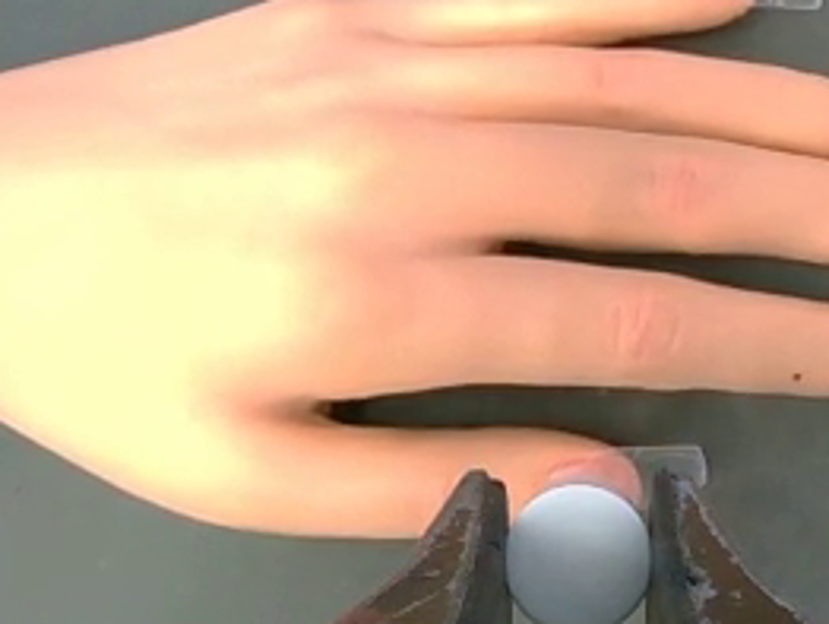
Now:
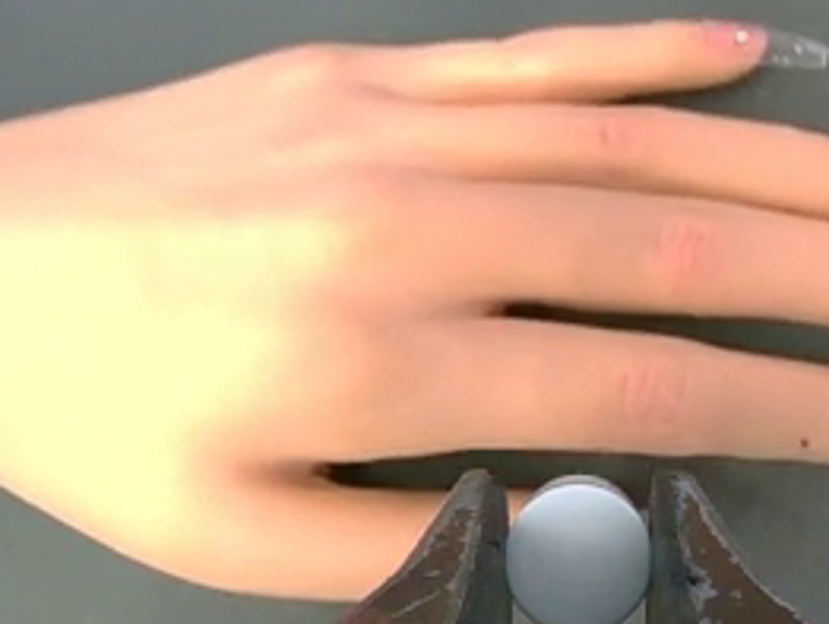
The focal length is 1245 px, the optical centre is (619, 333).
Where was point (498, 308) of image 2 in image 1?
[495, 246]
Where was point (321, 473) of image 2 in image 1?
[324, 411]
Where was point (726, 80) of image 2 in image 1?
[720, 22]
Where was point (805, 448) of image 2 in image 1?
[797, 382]
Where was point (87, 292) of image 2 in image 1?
[92, 233]
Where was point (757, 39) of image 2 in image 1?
out of view
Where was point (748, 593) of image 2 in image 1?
on the gripper
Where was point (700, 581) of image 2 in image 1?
on the gripper
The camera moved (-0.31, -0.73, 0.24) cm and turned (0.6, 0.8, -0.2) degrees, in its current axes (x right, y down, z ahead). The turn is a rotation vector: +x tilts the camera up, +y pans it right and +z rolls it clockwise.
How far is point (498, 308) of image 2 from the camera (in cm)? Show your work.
In image 1: (495, 246)
Lens distortion: small
Without the rotation = (495, 246) rotated by (-0.6, -0.8, 0.2) degrees = (478, 259)
Shift in y = 259 − 308 = -49 px
Pixels from centre = 259 − 333 = -74 px
Depth = (focal length × move down − pixels from centre × move ahead) / shift = (1245 × (-0.73) − (-74) × 0.24) / (-49) = (-908.85 − (-17.76)) / (-49) = -891.09 / (-49) = 18.2 cm
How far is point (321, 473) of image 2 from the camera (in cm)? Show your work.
In image 1: (324, 411)
Lens distortion: small
Without the rotation = (324, 411) rotated by (-0.6, -0.8, 0.2) degrees = (305, 423)
Shift in y = 423 − 473 = -50 px
Pixels from centre = 423 − 333 = 90 px
Depth = (focal length × move down − pixels from centre × move ahead) / shift = (1245 × (-0.73) − 90 × 0.24) / (-50) = (-908.85 − 21.6) / (-50) = -930.45 / (-50) = 18.6 cm
